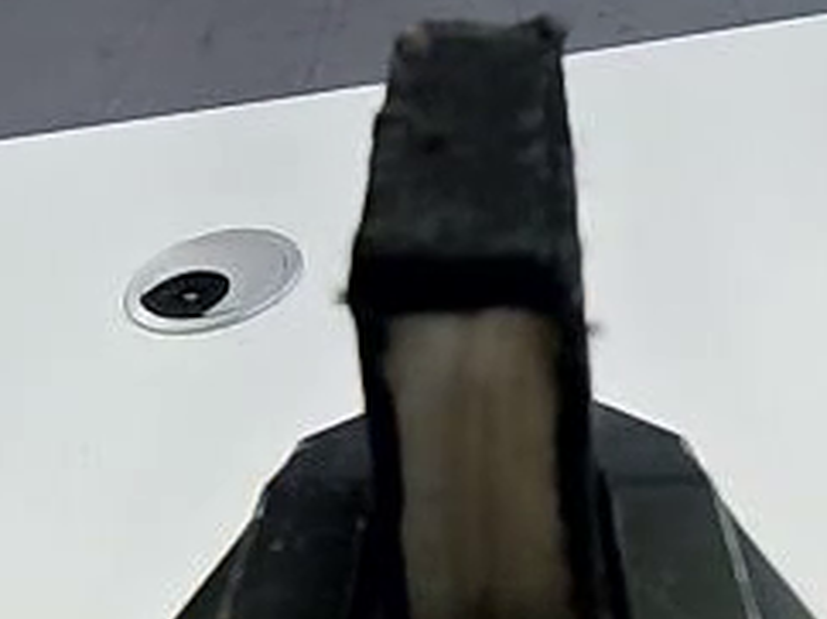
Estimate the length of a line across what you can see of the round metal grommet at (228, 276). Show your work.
Actual size ≈ 5.8 cm
Edge pixels: (128, 310), (300, 253)
Size in the image = sqrt((300 - 128)^2 + (310 - 253)^2) = 181 px
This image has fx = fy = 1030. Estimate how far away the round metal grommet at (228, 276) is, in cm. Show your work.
Distance from the camera = focal length * actual size / size in the image = 1030 * 5.8 / 181 = 33.0 cm
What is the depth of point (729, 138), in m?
0.359
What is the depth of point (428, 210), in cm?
6.1
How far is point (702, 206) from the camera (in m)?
0.331
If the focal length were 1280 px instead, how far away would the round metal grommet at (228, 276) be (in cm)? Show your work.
Distance from the camera = focal length * actual size / size in the image = 1280 * 5.8 / 181 = 41.0 cm
